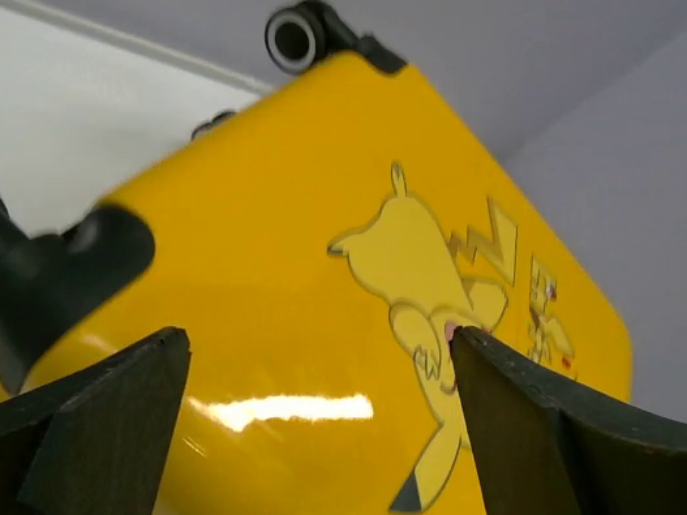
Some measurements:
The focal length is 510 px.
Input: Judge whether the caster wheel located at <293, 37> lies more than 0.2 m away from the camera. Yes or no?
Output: yes
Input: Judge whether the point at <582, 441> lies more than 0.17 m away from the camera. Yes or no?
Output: no
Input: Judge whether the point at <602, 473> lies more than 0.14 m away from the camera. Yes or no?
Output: no
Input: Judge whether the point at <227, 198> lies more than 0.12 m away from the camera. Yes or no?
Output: yes
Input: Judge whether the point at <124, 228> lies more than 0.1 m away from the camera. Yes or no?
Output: yes
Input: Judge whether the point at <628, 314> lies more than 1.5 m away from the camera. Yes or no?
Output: no
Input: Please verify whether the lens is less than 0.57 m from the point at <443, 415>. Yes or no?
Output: yes
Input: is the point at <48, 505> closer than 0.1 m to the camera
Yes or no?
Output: yes
